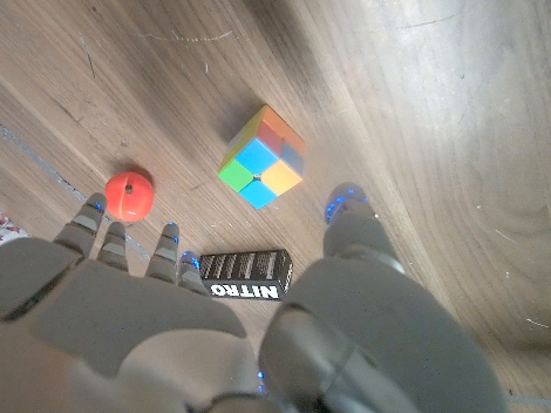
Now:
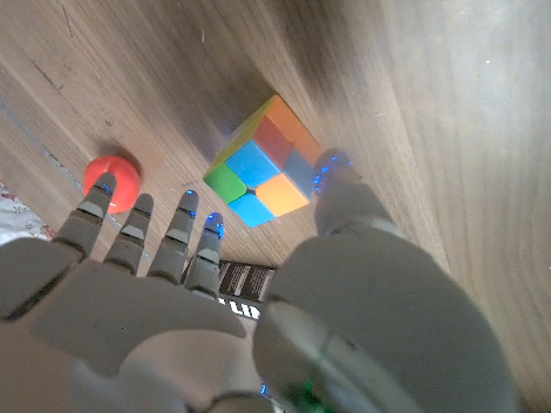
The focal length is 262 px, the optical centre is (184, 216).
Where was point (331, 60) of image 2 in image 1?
[303, 76]
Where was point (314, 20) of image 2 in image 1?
[289, 51]
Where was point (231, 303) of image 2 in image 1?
[242, 286]
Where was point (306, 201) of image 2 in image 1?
[300, 179]
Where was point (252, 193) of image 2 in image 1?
[258, 179]
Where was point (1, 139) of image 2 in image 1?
[12, 173]
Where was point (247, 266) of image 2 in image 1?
[252, 254]
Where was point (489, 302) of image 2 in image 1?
[444, 244]
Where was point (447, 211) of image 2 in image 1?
[400, 176]
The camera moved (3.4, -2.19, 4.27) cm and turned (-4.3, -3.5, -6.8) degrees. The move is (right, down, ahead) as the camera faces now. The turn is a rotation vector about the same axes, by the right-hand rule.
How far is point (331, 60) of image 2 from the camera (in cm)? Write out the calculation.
Match in image 1: (303, 76)
Lens distortion: small, but non-square pixels can throw off triangulation
Estimated depth ≈ 14.1 cm
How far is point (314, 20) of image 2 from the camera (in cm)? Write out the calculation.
Match in image 1: (289, 51)
Lens distortion: small, but non-square pixels can throw off triangulation
Estimated depth ≈ 13.4 cm
